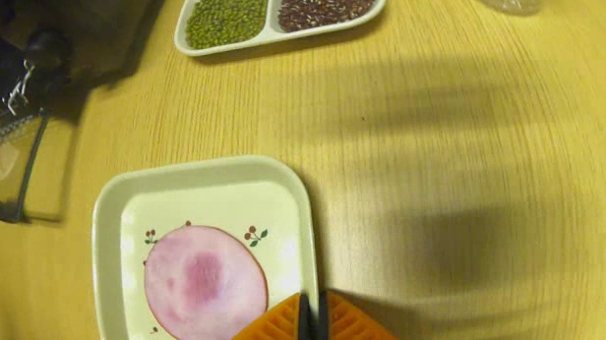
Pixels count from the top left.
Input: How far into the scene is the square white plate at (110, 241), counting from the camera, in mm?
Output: I'd say 179 millimetres.
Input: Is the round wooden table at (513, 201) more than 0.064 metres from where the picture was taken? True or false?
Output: True.
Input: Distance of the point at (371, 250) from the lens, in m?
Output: It's roughly 0.144 metres from the lens.
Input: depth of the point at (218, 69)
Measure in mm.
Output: 202 millimetres, roughly.
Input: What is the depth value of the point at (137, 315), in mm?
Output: Looks like 166 millimetres.
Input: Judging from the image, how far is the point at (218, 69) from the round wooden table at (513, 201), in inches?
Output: Roughly 8.0 inches.
